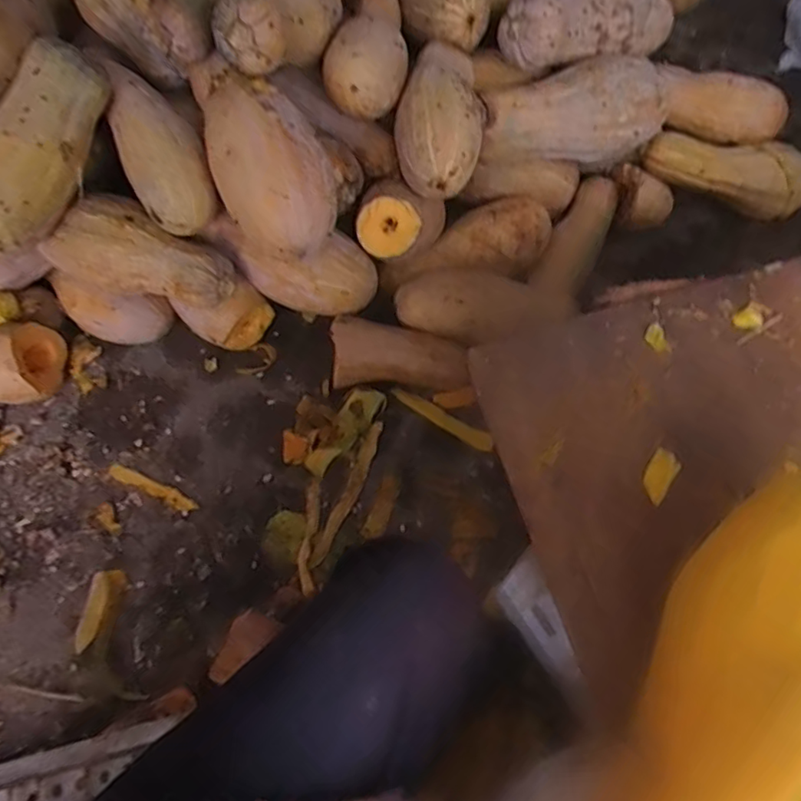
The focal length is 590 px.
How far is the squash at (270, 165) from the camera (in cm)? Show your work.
Edge pixels: (228, 76), (309, 252)
Physical span ~ 26.0 cm
Apparent span = sqrt((309 - 228)**2 + (252 - 76)**2) = 194 px
Depth = focal length * physical span / apparent span = 590 * 26.0 / 194 = 79.1 cm
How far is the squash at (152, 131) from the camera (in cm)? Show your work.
Edge pixels: (117, 62), (175, 236)
Physical span ~ 25.2 cm
Apparent span = sqrt((175 - 117)**2 + (236 - 62)**2) = 183 px
Depth = focal length * physical span / apparent span = 590 * 25.2 / 183 = 81.2 cm
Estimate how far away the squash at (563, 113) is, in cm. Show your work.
Edge pixels: (487, 113), (666, 113)
Physical span ~ 29.2 cm
Apparent span = 666 - 487 = 179 px
Depth = focal length * physical span / apparent span = 590 * 29.2 / 179 = 96.2 cm
